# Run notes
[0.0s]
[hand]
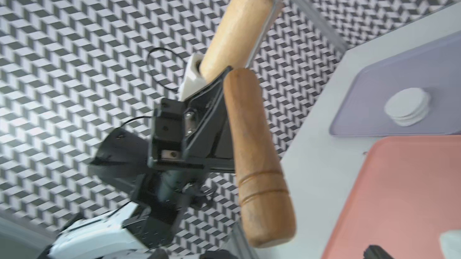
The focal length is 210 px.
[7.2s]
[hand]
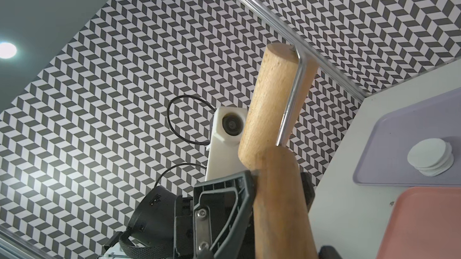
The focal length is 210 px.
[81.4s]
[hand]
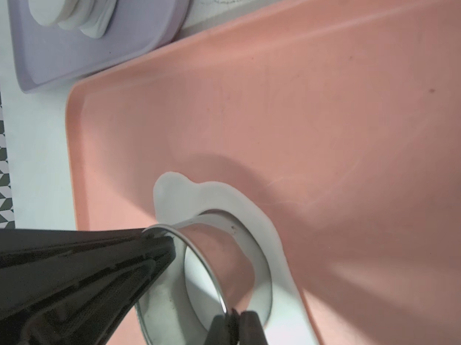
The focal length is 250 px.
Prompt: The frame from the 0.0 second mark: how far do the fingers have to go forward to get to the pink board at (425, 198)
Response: Estimated 0.171 metres.

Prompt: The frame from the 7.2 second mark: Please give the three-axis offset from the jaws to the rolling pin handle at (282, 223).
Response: 0.009 metres to the right, 0.015 metres up and 0.003 metres forward, relative to the hand.

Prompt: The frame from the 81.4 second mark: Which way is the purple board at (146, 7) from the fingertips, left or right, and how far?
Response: Close to 0.046 metres to the left.

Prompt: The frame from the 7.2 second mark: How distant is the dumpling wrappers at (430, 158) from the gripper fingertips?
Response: I'd put it at 0.427 metres.

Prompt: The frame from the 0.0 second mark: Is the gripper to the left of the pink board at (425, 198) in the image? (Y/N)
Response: Y.

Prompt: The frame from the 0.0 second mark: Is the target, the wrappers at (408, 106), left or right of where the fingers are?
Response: Looks like right.

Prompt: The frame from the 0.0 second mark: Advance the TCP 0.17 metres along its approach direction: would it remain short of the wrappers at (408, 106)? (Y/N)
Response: Y.

